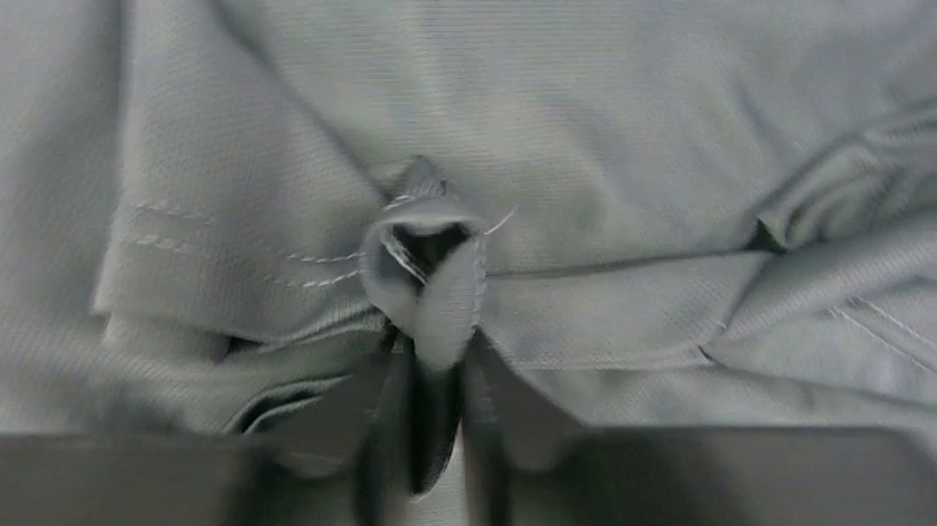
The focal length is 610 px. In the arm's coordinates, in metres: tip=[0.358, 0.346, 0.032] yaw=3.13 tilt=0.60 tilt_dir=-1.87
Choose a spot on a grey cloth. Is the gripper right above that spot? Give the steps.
Grey cloth: at (663, 135)
Spot straight below the gripper: (435, 335)
Error right in the image ≈ 0.065 m
Error up in the image ≈ 0.045 m
Image right, in the arm's axes = (cos(yaw), sin(yaw)) = (cos(3.13), sin(3.13)) = (-1.000, 0.012)
Image up, in the arm's axes = (-sin(yaw), cos(yaw)) = (-0.012, -1.000)
Move = error right × image right + error up × image up = 0.065 × (-1.000, 0.012) + 0.045 × (-0.012, -1.000) = (-0.066, -0.044) m
Goal = tip + move = (0.358, 0.346) + (-0.066, -0.044) = (0.292, 0.302) m
Length of the move = √((-0.066)² + (-0.044)²) = 0.079 m
Lined up (within 0.02 m)? 0.079 ≥ 0.02, so no
